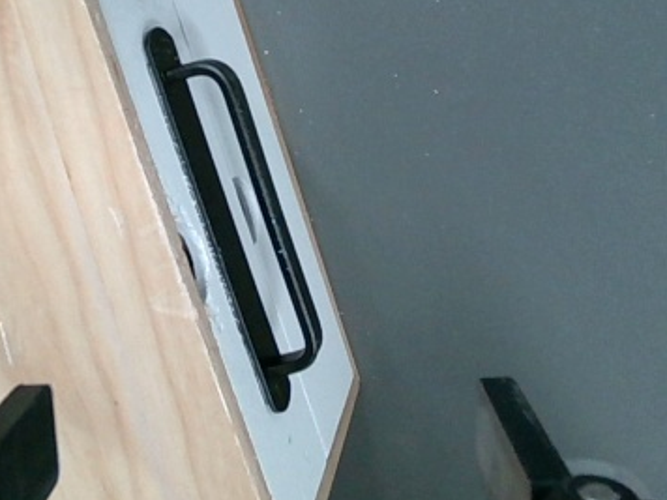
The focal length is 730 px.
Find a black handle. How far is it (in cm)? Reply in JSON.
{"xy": [274, 362], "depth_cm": 37.5}
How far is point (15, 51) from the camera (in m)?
0.309
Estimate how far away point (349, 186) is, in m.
0.514
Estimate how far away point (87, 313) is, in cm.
33.2
